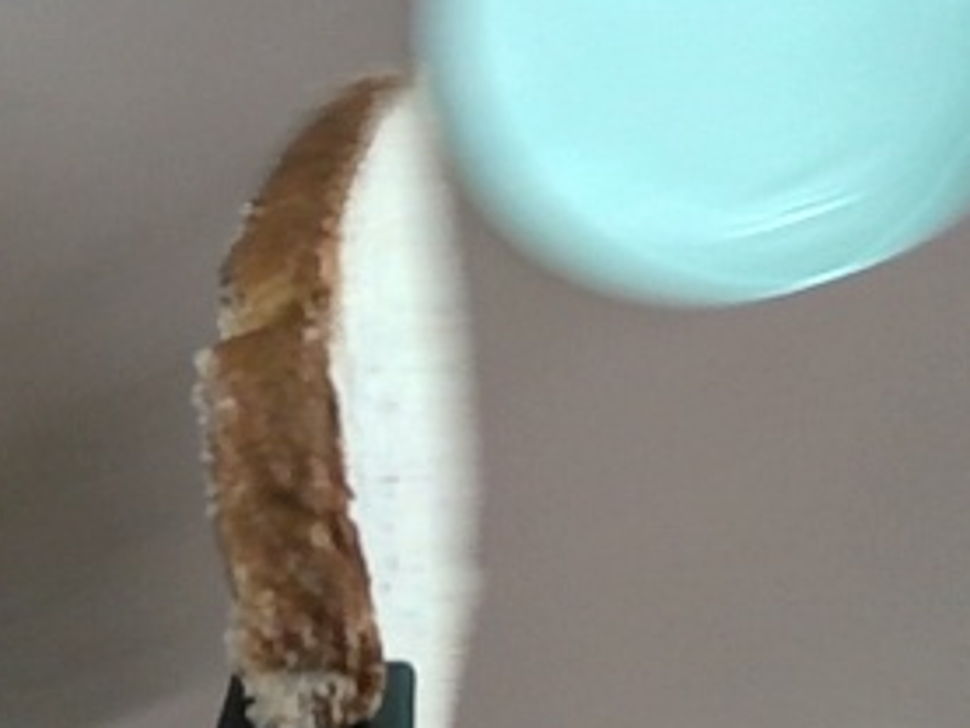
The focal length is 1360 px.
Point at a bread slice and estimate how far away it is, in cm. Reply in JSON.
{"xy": [334, 379], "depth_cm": 14.8}
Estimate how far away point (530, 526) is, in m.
0.53
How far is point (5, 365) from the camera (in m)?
0.52
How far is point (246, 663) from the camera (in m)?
0.14
